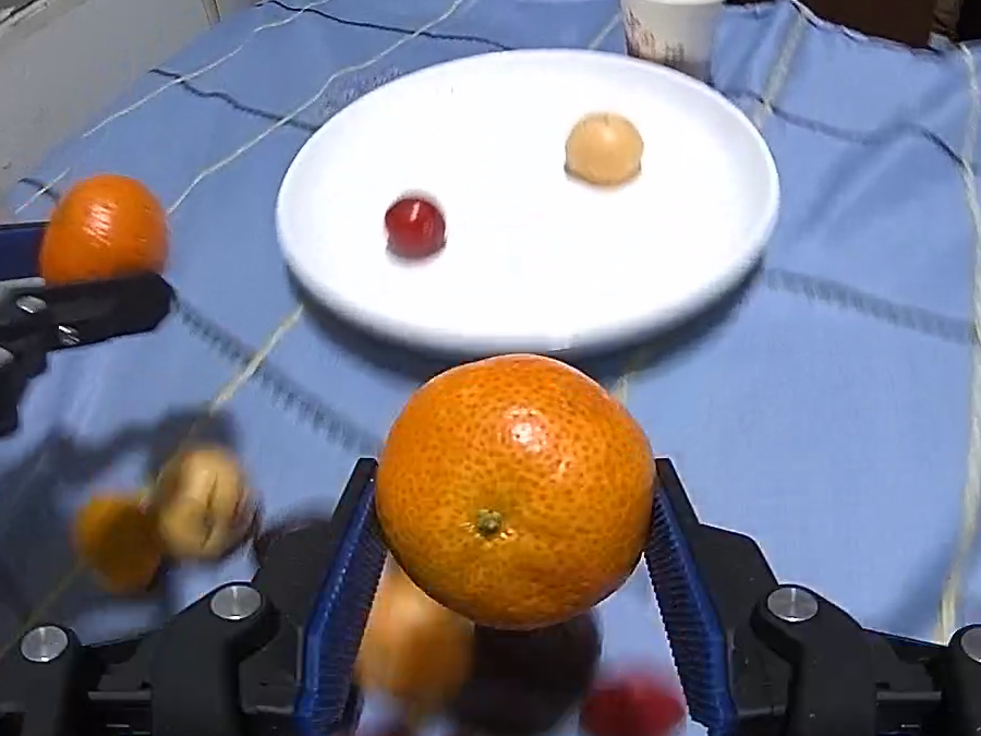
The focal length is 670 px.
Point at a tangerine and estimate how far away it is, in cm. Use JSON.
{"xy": [515, 475], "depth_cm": 9.8}
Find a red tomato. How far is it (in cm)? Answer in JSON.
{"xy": [630, 711], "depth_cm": 17.4}
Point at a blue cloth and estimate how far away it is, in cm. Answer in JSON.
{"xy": [963, 397], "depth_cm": 25.3}
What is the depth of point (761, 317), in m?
0.30
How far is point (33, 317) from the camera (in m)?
0.13
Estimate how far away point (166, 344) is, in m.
0.32
